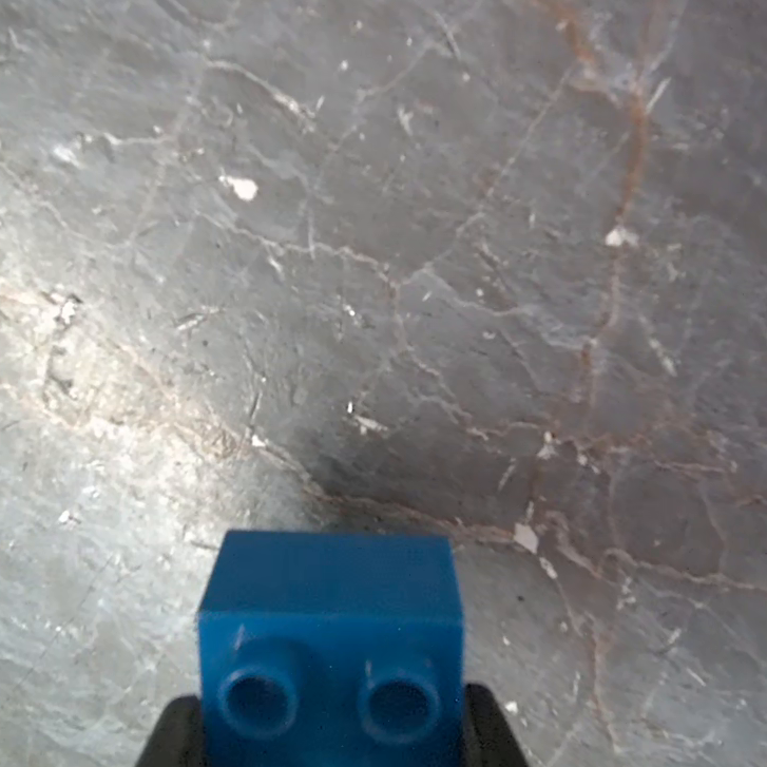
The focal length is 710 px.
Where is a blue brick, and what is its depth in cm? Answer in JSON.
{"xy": [328, 615], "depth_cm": 8.4}
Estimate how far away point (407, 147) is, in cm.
10.7
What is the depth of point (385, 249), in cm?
11.1
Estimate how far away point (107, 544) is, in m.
0.13
